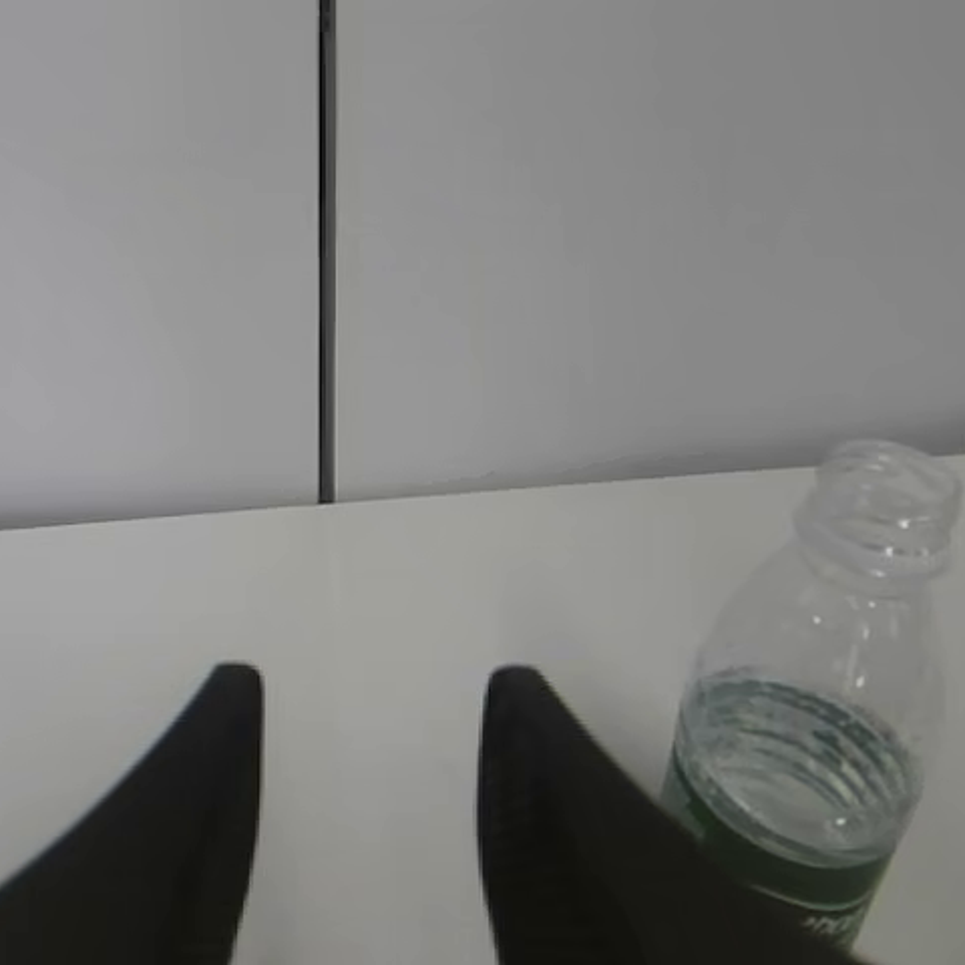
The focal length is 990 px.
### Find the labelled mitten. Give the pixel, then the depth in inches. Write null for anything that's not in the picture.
null

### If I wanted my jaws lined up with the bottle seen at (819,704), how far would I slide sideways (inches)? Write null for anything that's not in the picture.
right: 4.2 inches

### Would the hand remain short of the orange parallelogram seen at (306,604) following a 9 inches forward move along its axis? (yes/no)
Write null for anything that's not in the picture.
null

